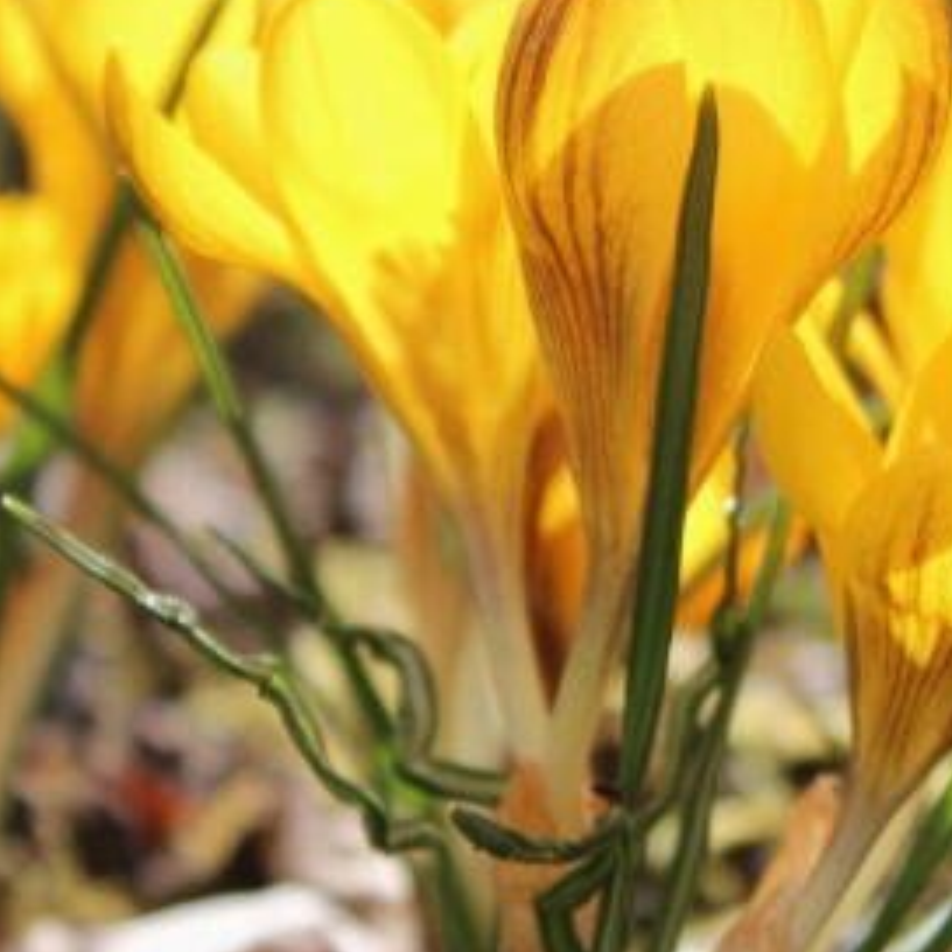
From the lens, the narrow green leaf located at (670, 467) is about 275 mm away.
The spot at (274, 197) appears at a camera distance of 281 mm.
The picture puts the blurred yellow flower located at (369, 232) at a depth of 278 mm.
